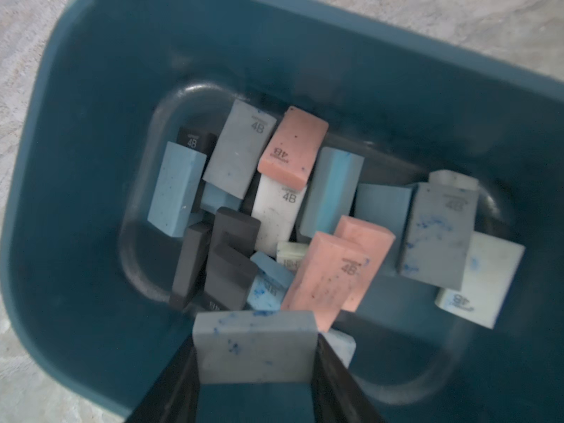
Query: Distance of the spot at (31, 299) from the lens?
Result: Approximately 3.8 inches.
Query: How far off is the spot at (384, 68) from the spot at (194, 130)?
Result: Approximately 3.8 inches.
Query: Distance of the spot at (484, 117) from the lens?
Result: Approximately 4.1 inches.
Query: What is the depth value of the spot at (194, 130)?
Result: Approximately 5.2 inches.
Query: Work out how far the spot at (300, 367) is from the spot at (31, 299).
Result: Approximately 4.7 inches.
